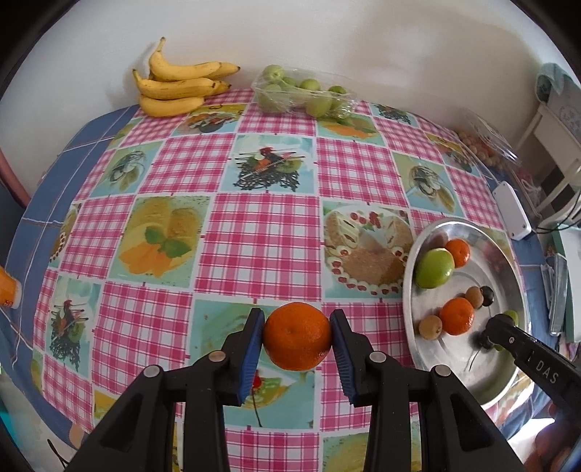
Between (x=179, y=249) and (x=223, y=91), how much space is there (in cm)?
38.0

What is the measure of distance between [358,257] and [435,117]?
483 mm

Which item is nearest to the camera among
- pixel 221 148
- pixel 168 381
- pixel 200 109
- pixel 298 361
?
pixel 168 381

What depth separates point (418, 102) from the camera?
0.379 m

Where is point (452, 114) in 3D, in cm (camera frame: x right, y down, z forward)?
(40.5, -36.0, 37.6)

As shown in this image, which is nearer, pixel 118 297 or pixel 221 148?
pixel 118 297

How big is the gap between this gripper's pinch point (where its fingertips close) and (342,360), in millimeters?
50

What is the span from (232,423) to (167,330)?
0.104 meters

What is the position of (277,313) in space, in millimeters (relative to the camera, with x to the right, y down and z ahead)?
(-8, 29, 110)

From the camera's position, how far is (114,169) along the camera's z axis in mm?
264

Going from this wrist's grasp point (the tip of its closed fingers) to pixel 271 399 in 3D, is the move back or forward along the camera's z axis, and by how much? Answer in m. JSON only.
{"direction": "forward", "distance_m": 0.031}

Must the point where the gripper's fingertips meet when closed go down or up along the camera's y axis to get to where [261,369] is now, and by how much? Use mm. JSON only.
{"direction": "down", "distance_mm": 63}

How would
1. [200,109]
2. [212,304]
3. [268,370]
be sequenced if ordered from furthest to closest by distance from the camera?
[200,109] → [212,304] → [268,370]

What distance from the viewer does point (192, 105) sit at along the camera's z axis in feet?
1.053

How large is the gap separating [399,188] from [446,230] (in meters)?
0.092

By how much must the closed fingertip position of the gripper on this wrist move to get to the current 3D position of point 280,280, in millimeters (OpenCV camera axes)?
(-13, -11, 80)

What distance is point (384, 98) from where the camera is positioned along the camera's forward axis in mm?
387

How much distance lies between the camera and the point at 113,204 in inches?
9.19

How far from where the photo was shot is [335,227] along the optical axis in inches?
9.45

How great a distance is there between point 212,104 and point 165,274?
1.174 feet

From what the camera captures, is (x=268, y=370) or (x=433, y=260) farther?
(x=433, y=260)

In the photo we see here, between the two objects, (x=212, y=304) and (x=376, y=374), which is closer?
(x=376, y=374)

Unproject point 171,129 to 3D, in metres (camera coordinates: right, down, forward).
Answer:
(-0.218, -0.224, 0.306)

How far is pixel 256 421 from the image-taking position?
0.151 metres

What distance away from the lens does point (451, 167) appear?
1.055 feet

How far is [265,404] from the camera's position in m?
0.159

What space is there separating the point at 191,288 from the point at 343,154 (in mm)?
268
